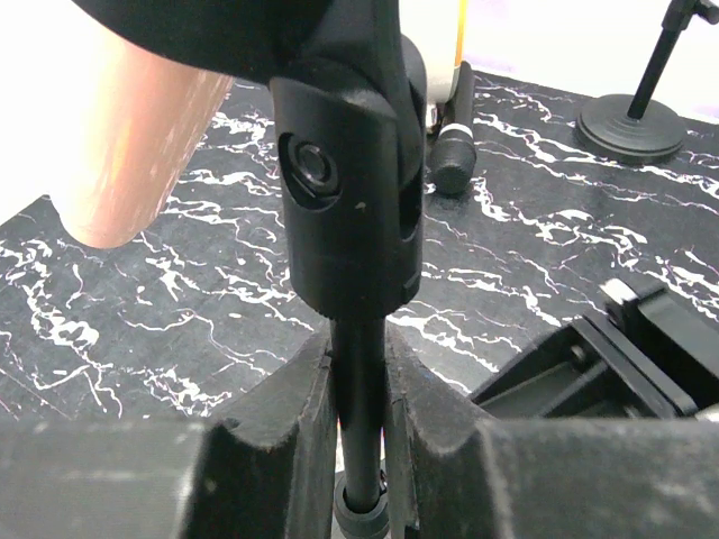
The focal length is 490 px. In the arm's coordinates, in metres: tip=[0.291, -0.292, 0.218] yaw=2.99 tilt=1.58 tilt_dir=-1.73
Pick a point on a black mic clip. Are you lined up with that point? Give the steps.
Black mic clip: pixel (349, 191)
Where the gripper would land, going straight down: (375, 513)
Gap right in the picture: about 0.003 m
Gap up in the picture: about -0.024 m (measured in the arm's xy plane; from this camera angle, the point appears above the landing spot)
Picture right, in the arm's axes = (cos(yaw), sin(yaw)) = (cos(2.99), sin(2.99)) = (-0.989, 0.151)
Picture up, in the arm's axes = (-sin(yaw), cos(yaw)) = (-0.151, -0.989)
Move = gap right * picture right + gap up * picture up = 0.003 * (-0.989, 0.151) + (-0.024) * (-0.151, -0.989) = (0.001, 0.024) m
Target = tip + move = (0.291, -0.292) + (0.001, 0.024) = (0.292, -0.268) m
Distance to move = sqrt(0.001^2 + 0.024^2) = 0.024 m
Lined up (within 0.02 m)? 0.024 >= 0.02, so no
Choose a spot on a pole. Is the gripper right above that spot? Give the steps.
Pole: pixel (361, 410)
Where the gripper would land, going straight down: (375, 513)
Gap right in the picture: about 0.001 m
Gap up in the picture: about -0.036 m (measured in the arm's xy plane; from this camera angle, the point appears above the landing spot)
Picture right, in the arm's axes = (cos(yaw), sin(yaw)) = (cos(2.99), sin(2.99)) = (-0.989, 0.151)
Picture up, in the arm's axes = (-sin(yaw), cos(yaw)) = (-0.151, -0.989)
Move = gap right * picture right + gap up * picture up = 0.001 * (-0.989, 0.151) + (-0.036) * (-0.151, -0.989) = (0.004, 0.036) m
Target = tip + move = (0.291, -0.292) + (0.004, 0.036) = (0.295, -0.256) m
Distance to move = sqrt(0.004^2 + 0.036^2) = 0.036 m
Lined up (within 0.02 m)? 0.036 >= 0.02, so no
